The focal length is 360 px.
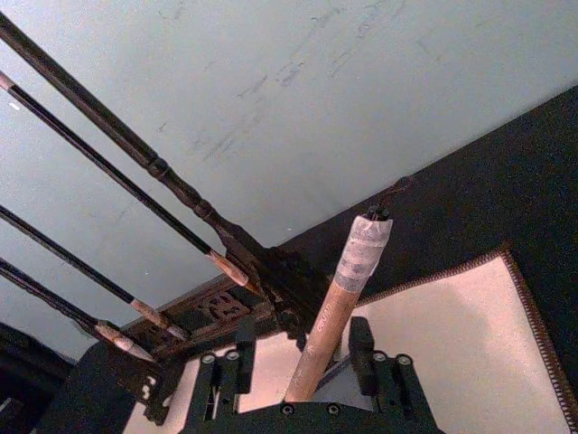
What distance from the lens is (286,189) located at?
1.466 feet

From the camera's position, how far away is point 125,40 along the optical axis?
0.359 m

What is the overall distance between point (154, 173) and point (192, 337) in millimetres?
196

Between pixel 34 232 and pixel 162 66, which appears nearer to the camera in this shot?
pixel 34 232

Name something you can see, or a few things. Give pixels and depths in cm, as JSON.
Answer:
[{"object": "handle", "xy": [330, 316], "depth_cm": 16.3}]

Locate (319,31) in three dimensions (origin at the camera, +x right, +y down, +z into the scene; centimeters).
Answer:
(3.0, -16.9, 32.2)

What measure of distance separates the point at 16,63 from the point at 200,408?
0.459 metres

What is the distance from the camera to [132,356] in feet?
1.352

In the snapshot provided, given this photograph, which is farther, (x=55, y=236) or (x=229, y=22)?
(x=55, y=236)

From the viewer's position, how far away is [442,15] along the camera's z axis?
0.974 ft

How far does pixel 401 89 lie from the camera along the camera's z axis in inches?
13.48

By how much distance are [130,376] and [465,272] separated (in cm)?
37.2

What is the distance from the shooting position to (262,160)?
0.425 metres

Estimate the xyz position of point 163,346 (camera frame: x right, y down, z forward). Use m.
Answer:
(-0.137, 0.145, 0.395)

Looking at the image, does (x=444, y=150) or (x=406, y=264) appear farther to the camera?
(x=444, y=150)

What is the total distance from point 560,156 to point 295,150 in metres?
0.245

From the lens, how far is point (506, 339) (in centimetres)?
21.0

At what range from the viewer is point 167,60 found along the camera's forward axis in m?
0.365
